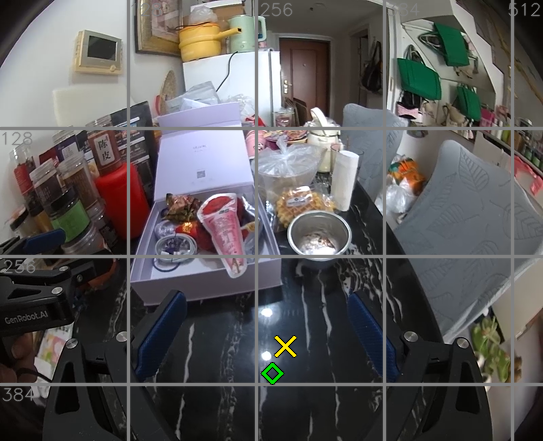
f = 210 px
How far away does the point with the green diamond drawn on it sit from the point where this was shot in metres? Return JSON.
{"value_m": 0.205}
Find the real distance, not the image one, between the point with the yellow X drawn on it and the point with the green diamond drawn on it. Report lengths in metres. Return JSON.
{"value_m": 0.040}
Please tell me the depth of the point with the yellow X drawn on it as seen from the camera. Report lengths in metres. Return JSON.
{"value_m": 0.233}
